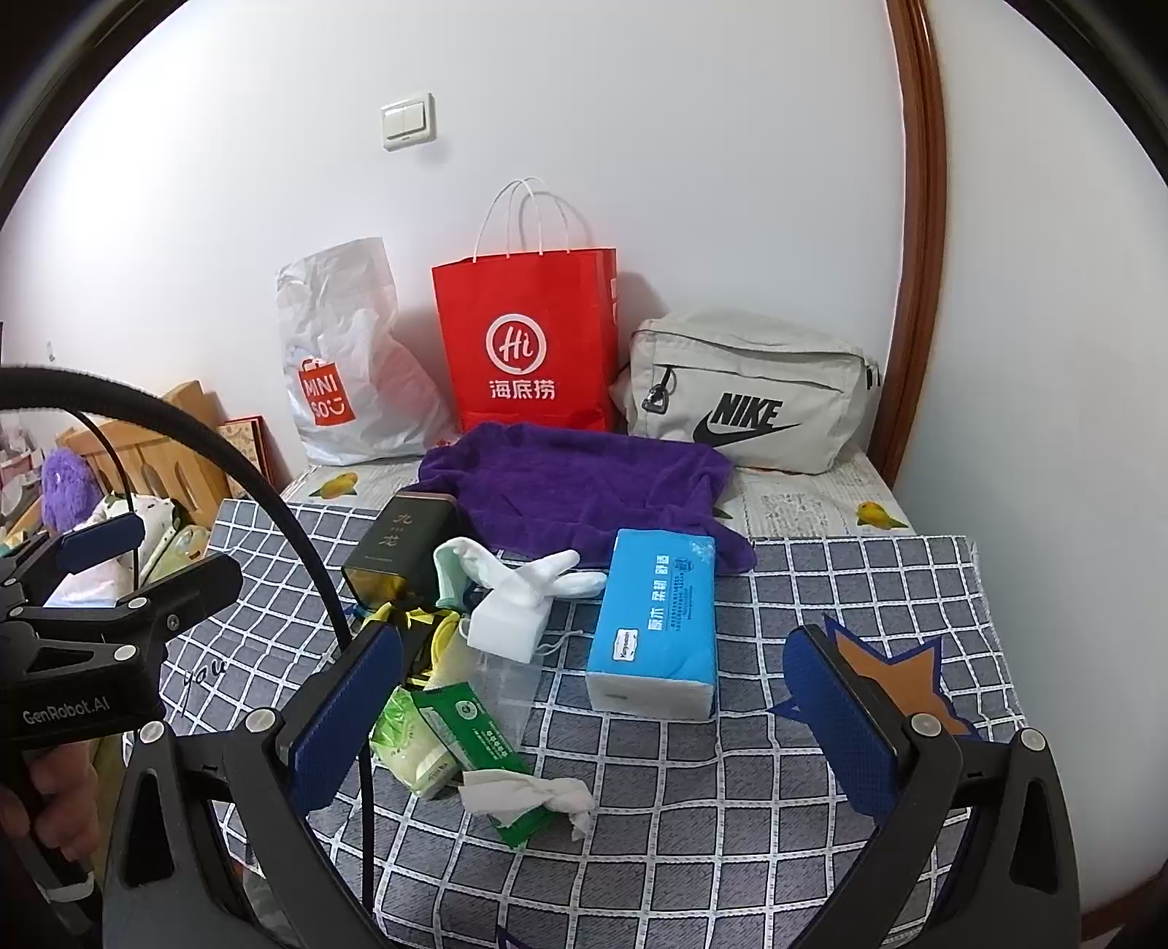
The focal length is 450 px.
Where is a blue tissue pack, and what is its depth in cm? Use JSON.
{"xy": [655, 654], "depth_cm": 28.8}
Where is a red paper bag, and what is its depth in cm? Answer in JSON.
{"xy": [529, 324], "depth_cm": 54.3}
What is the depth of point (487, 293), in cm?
52.8
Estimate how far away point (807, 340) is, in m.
0.539
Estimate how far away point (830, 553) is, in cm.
41.6
